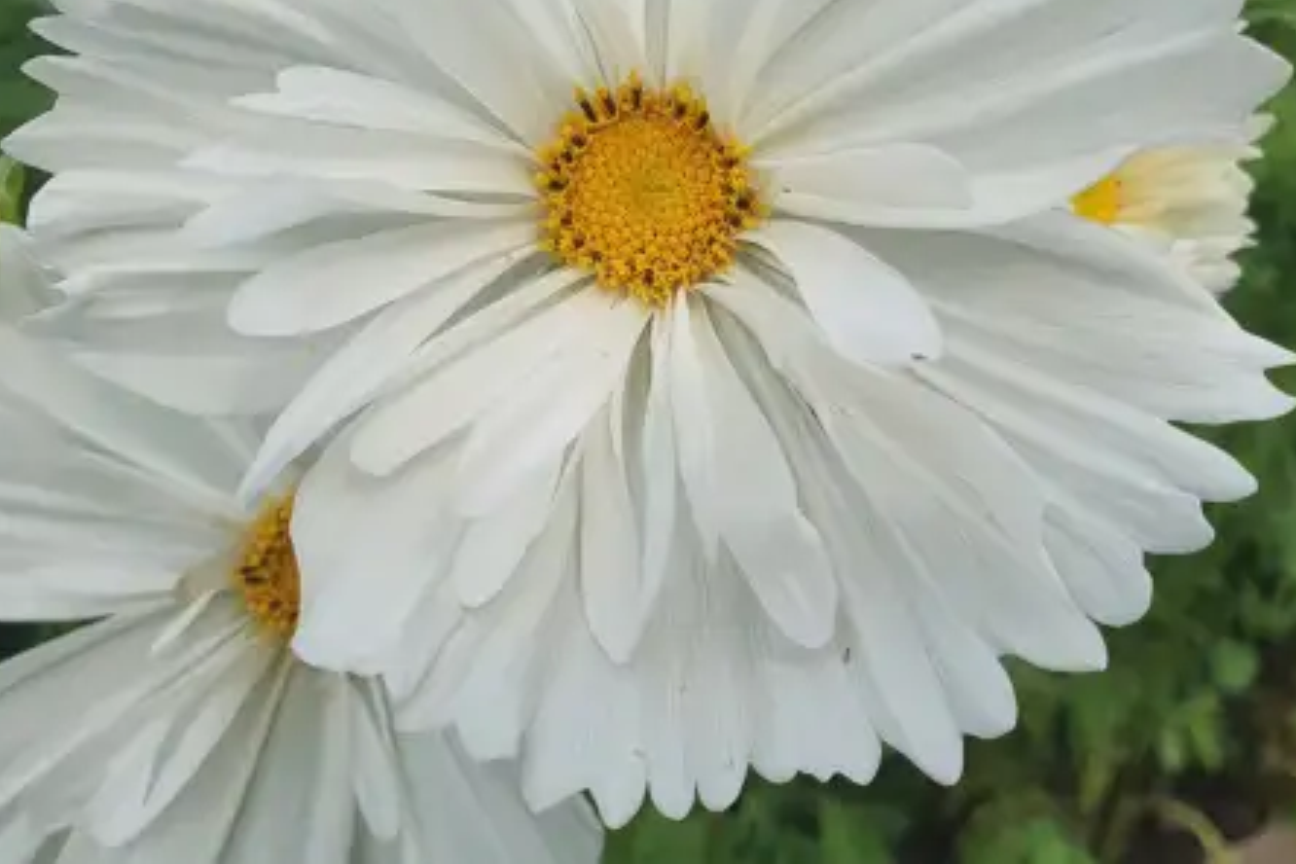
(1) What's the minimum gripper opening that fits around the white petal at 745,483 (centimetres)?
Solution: 0.7 cm
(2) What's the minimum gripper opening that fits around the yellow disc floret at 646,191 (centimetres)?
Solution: 1.5 cm
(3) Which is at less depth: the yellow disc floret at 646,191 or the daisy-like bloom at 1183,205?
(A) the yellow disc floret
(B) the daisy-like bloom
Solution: (A) the yellow disc floret
